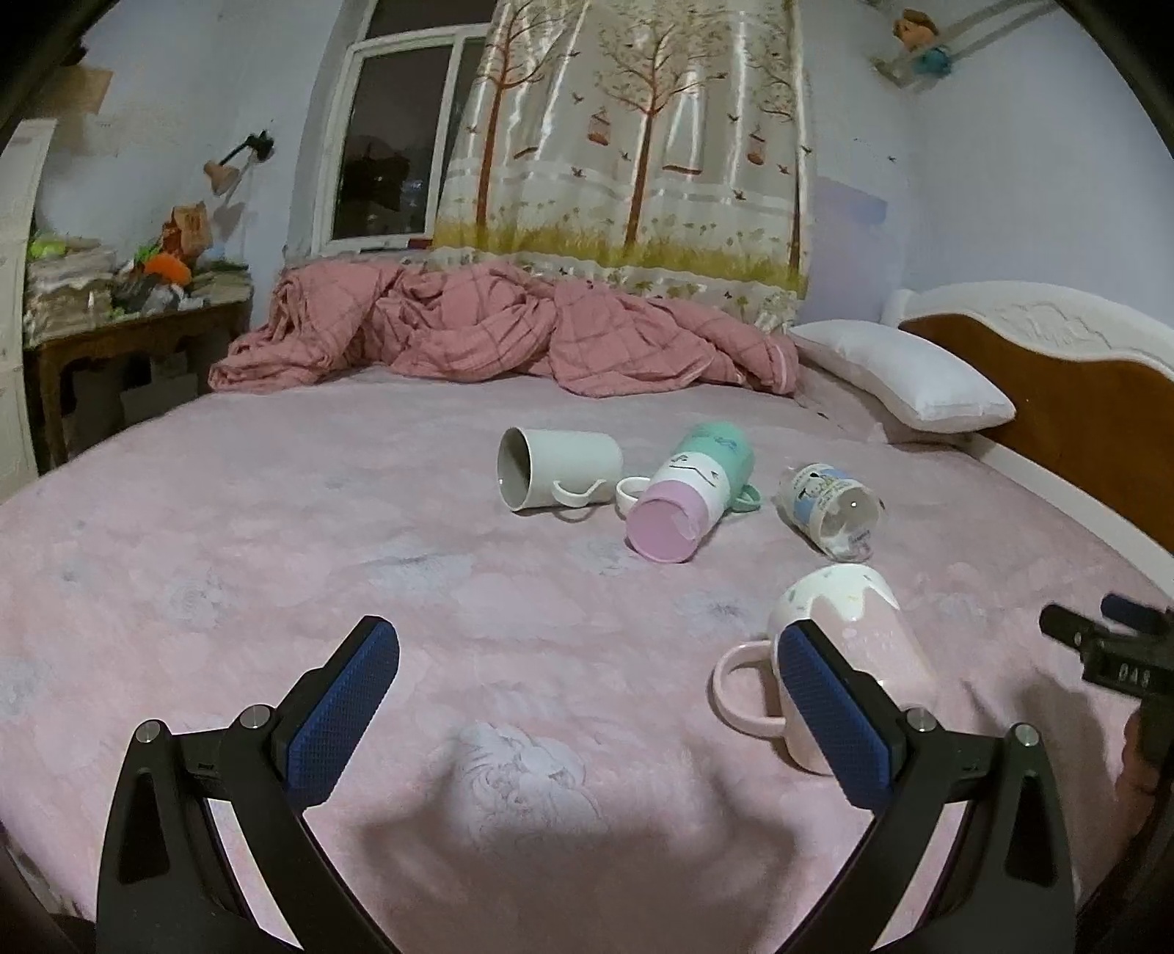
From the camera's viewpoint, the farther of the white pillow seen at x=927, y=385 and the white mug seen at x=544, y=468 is the white pillow.
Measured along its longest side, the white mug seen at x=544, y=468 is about 12.8 centimeters.
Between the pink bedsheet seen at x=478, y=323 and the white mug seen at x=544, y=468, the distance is 73.5 centimeters.
